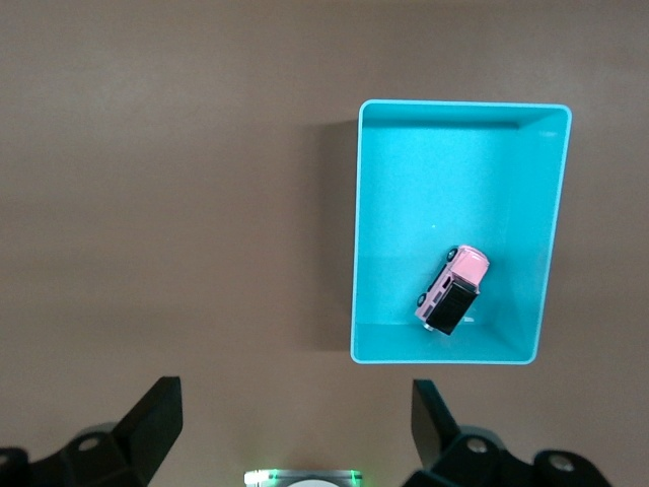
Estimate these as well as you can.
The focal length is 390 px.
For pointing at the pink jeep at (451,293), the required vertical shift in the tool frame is down.
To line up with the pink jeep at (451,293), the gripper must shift right.
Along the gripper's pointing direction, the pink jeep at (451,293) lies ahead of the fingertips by 0.361 meters.
